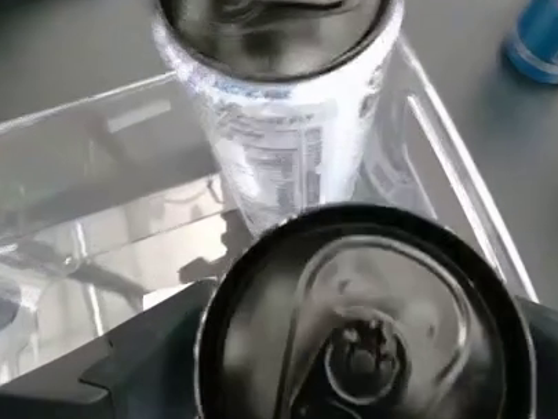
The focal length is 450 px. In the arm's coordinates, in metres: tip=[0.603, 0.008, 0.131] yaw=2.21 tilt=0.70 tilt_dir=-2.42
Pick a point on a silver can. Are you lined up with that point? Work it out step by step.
Silver can: pixel (277, 32)
Where the gripper would land if lowered straight down: (341, 291)
Gap right in the image ≈ -0.013 m
Gap up in the image ≈ 0.048 m
Image right, in the arm's axes = (cos(yaw), sin(yaw)) = (cos(2.21), sin(2.21)) = (-0.597, 0.803)
Image up, in the arm's axes = (-sin(yaw), cos(yaw)) = (-0.803, -0.597)
Move = gap right × image right + gap up × image up = -0.013 × (-0.597, 0.803) + 0.048 × (-0.803, -0.597) = (-0.031, -0.039) m
New position = tip + move = (0.603, 0.008) + (-0.031, -0.039) = (0.572, -0.031) m
Length of the move = √((-0.031)² + (-0.039)²) = 0.050 m
Lined up (within 0.02 m)? 0.050 ≥ 0.02, so no
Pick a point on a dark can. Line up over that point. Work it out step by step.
Dark can: pixel (367, 348)
Where the gripper would land if lowered straight down: (341, 291)
Gap right in the image ≈ 0.004 m
Gap up in the image ≈ -0.015 m
Image right, in the arm's axes = (cos(yaw), sin(yaw)) = (cos(2.21), sin(2.21)) = (-0.597, 0.803)
Image up, in the arm's axes = (-sin(yaw), cos(yaw)) = (-0.803, -0.597)
Move = gap right × image right + gap up × image up = 0.004 × (-0.597, 0.803) + (-0.015) × (-0.803, -0.597) = (0.010, 0.012) m
New position = tip + move = (0.603, 0.008) + (0.010, 0.012) = (0.613, 0.020) m
Length of the move = √(0.010² + 0.012²) = 0.016 m
Already lined up (within 0.02 m)? 0.016 < 0.02, so yes
